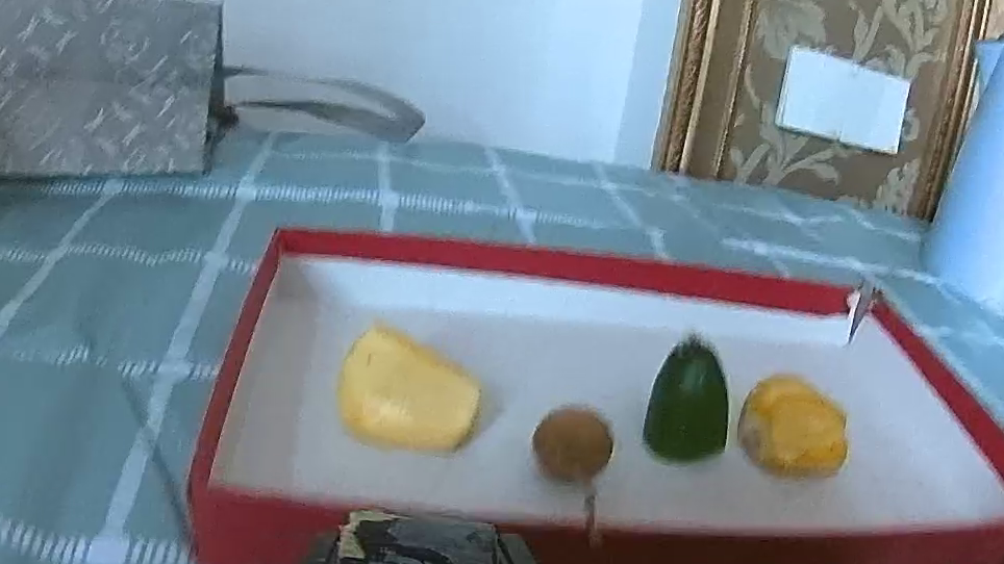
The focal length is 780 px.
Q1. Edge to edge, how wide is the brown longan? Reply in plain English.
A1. The true width of the brown longan is 0.028 m.

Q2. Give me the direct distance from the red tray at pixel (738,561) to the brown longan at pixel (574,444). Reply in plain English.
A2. A straight line from the red tray to the brown longan would be 0.068 m long.

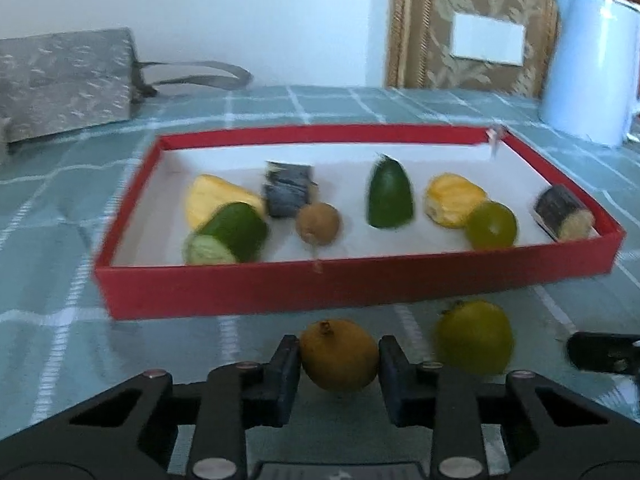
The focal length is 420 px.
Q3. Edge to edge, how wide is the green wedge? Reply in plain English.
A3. The true width of the green wedge is 0.031 m.

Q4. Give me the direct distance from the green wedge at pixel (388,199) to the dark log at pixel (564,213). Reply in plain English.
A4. A straight line from the green wedge to the dark log would be 0.124 m long.

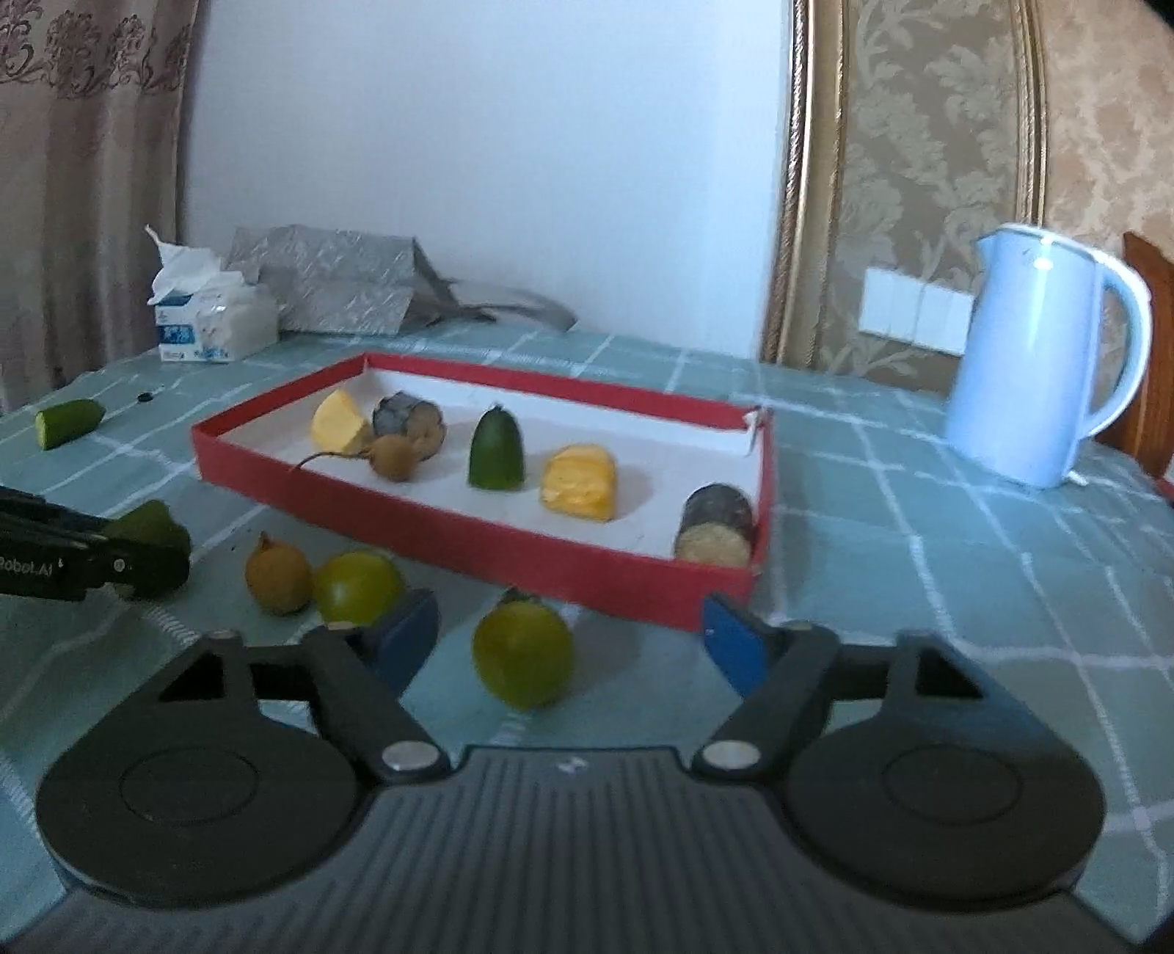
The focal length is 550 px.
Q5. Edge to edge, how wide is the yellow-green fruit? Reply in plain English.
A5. The true width of the yellow-green fruit is 0.036 m.

